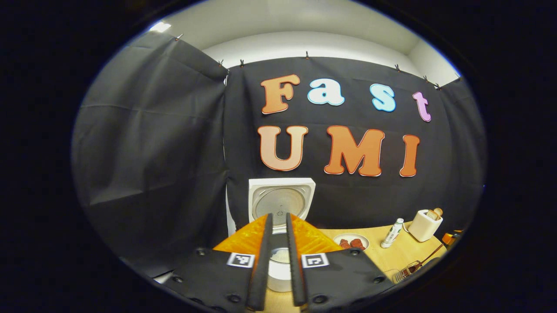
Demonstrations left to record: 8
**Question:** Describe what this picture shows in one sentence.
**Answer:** A fisheye view past a gripper's dark fingers shows a wooden table with a white appliance with its lid open and other small items, in front of black curtains with colourful letters on them.

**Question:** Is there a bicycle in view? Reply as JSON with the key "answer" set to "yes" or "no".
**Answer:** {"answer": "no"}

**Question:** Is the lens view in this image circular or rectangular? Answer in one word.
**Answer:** Circular

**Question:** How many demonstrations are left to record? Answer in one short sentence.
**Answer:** There are 8 demonstrations left to record.

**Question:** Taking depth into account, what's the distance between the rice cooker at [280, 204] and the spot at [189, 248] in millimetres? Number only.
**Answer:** 742

